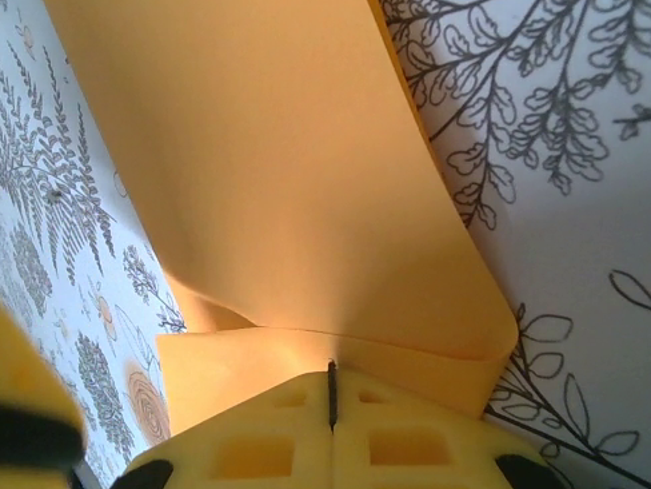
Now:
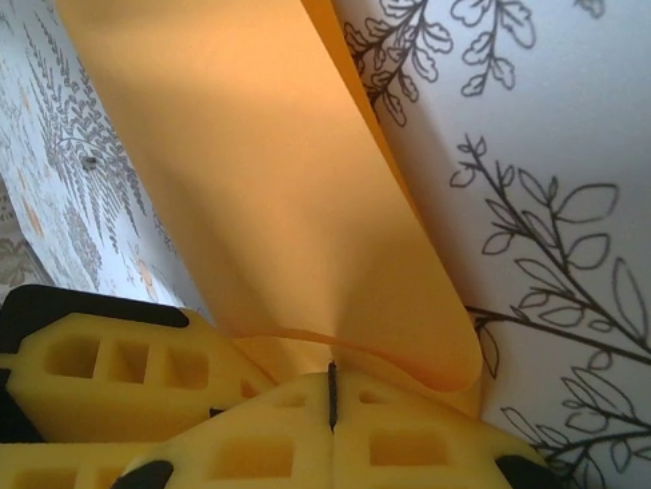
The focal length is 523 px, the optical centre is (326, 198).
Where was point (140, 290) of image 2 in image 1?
[96, 325]
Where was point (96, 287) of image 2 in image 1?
[41, 313]
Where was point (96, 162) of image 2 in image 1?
[62, 196]
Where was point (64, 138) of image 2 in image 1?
[25, 165]
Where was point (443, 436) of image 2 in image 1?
on the gripper
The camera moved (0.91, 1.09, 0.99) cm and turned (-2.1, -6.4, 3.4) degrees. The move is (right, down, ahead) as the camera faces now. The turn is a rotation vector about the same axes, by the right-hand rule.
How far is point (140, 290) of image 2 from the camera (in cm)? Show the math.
Match in image 1: (96, 325)
Lens distortion: small
With the camera's turn undone = (96, 325) rotated by (2.1, 6.4, -3.4) degrees = (171, 311)
Disparity in x = 171 - 140 = 31 px
Pixels from centre = 171 - 326 = -155 px
Depth = (focal length × move right - pixels from centre × move ahead) / disparity = (523 × 0.91 - (-155) × 0.99) / 31 = (475.93 - (-153.45)) / 31 = 629.38 / 31 = 20.3 cm
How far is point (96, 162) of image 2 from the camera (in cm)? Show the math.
Match in image 1: (62, 196)
Lens distortion: small
With the camera's turn undone = (62, 196) rotated by (2.1, 6.4, -3.4) degrees = (131, 191)
Disparity in x = 131 - 96 = 35 px
Pixels from centre = 131 - 326 = -195 px
Depth = (focal length × move right - pixels from centre × move ahead) / disparity = (523 × 0.91 - (-195) × 0.99) / 35 = (475.93 - (-193.05)) / 35 = 668.98 / 35 = 19.1 cm
